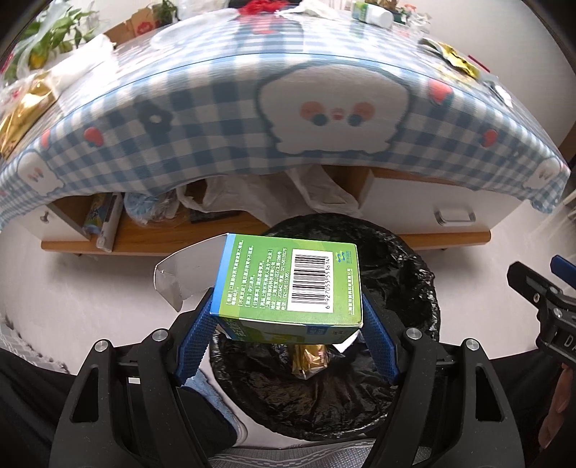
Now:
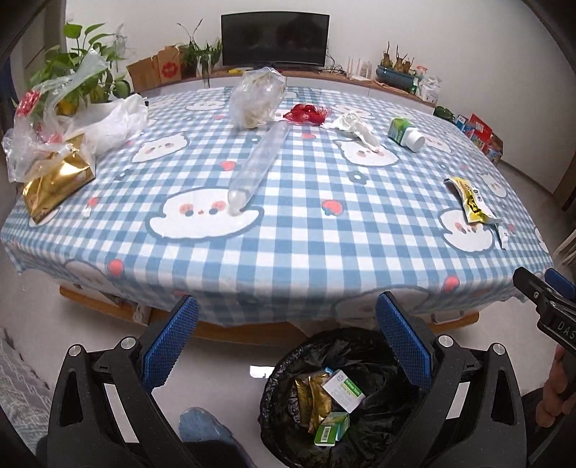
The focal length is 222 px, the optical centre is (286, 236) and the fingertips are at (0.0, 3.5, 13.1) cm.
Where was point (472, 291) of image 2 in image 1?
[479, 124]
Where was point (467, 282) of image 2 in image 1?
[466, 98]
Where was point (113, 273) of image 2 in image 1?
[44, 143]
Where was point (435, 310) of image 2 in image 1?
[430, 162]
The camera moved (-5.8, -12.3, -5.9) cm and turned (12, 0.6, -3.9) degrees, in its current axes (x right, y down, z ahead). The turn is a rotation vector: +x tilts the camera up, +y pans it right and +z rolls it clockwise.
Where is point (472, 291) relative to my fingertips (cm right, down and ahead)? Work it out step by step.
In image 1: (479, 124)
Lens distortion: too large to triangulate
Depth by eye ≈ 18.8 cm
Right of the camera ≈ 22.2 cm
Down from the camera ≈ 6.5 cm
From the fingertips = (right, down, depth) - fingertips = (22.2, 6.5, 18.8) - (0.0, 3.5, 13.1) = (22.2, 3.0, 5.7) cm
Between the fingers? no
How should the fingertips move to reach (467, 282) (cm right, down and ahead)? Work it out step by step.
In image 1: (466, 98)
Lens distortion: too large to triangulate
Depth by eye ≈ 18.1 cm
Right of the camera ≈ 20.2 cm
Down from the camera ≈ 5.1 cm
From the fingertips = (right, down, depth) - fingertips = (20.2, 5.1, 18.1) - (0.0, 3.5, 13.1) = (20.2, 1.6, 5.0) cm
Between the fingers? no
